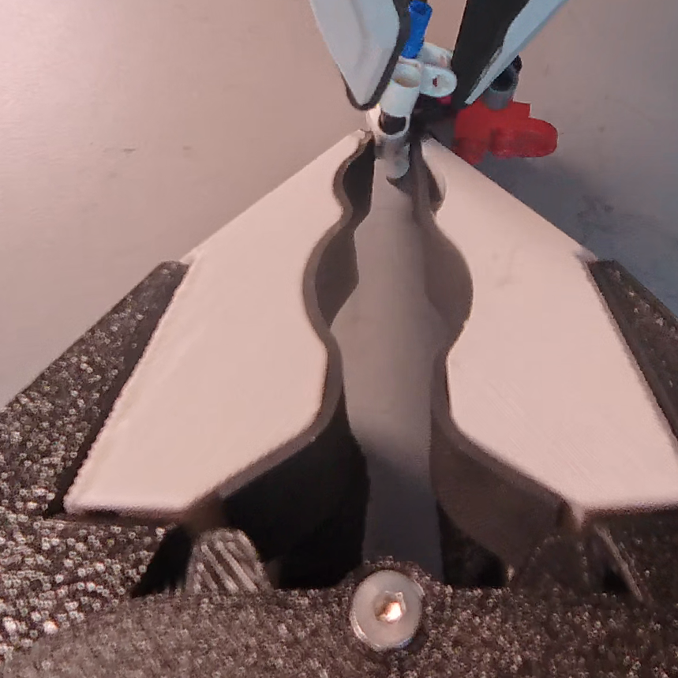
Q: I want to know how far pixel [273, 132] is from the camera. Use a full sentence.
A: The camera is separated from pixel [273, 132] by 16.1 cm.
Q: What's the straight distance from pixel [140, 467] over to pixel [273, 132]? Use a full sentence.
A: Going straight from pixel [140, 467] to pixel [273, 132] covers 11.0 cm.
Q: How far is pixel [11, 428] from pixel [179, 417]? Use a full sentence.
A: The Euclidean distance from pixel [11, 428] to pixel [179, 417] measures 1.8 cm.
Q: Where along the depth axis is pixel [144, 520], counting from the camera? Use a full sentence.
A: Measured from the camera, pixel [144, 520] is 7.0 cm away.
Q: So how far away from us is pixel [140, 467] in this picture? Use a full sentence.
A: From where the picture was taken, pixel [140, 467] is about 7.4 cm away.
